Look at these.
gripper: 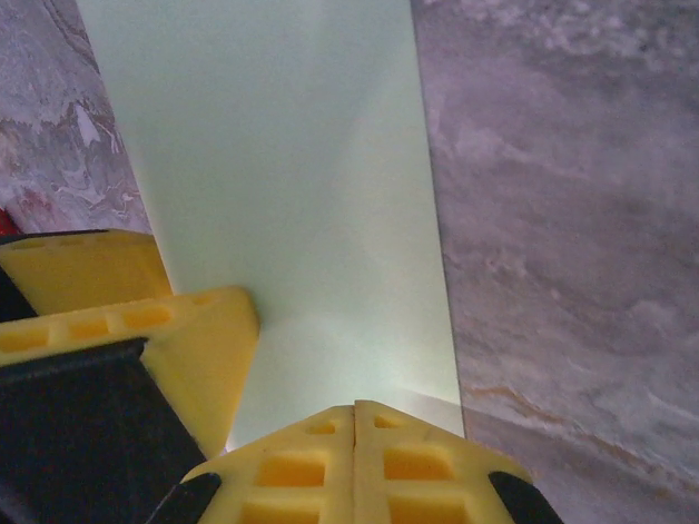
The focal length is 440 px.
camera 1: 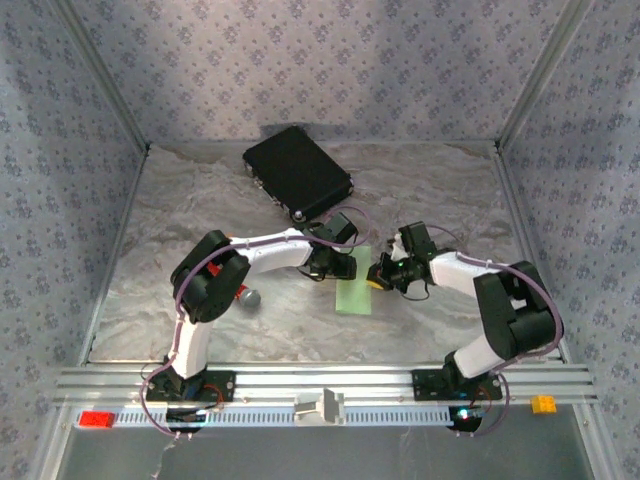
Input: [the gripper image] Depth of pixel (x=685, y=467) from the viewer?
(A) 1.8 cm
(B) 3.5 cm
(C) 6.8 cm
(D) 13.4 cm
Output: C
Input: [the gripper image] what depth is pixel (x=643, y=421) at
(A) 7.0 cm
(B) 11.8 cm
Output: A
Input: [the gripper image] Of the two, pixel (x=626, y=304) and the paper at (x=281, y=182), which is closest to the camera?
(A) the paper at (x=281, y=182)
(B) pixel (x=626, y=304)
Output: B
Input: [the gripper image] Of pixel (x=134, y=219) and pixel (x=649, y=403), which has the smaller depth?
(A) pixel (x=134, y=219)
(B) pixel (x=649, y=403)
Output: B
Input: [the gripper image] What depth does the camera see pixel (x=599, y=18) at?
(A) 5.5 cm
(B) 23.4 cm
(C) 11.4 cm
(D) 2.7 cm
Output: A
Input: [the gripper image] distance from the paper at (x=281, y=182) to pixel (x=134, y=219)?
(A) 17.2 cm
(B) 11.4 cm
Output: B
